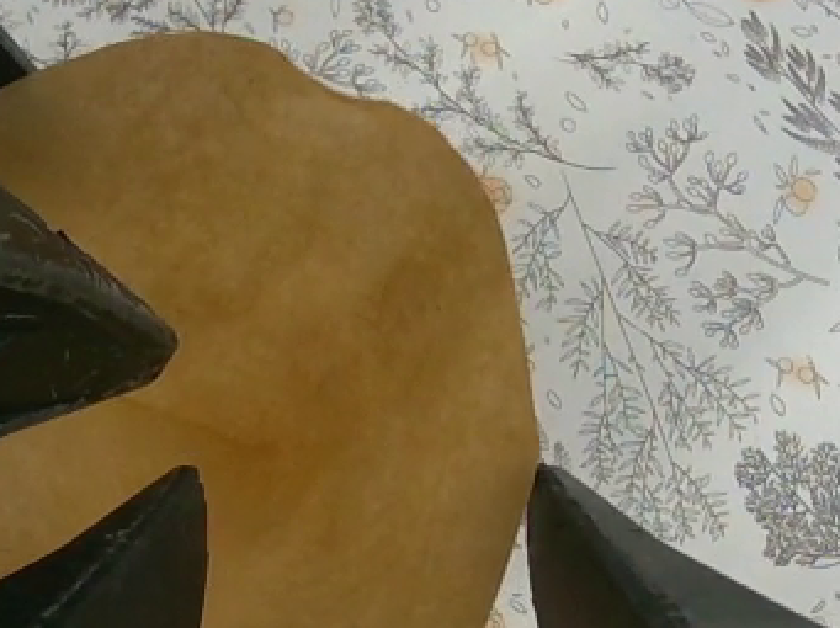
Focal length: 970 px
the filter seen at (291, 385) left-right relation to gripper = Left
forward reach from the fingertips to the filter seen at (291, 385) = 30 mm
